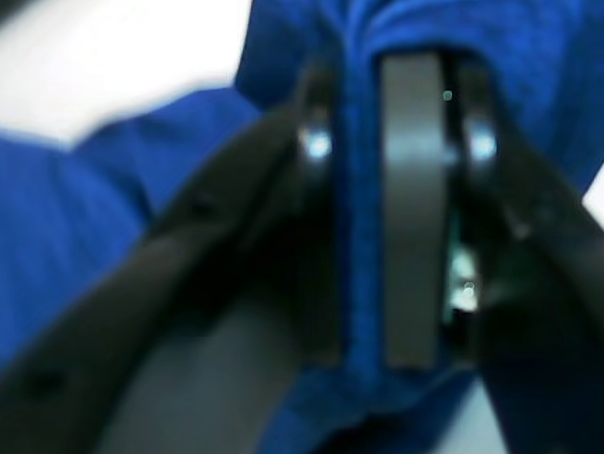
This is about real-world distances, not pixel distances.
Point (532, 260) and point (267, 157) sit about 3.5 centimeters from each other.
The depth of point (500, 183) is 8.8 centimeters.
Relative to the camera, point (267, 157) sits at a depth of 9.4 centimeters.
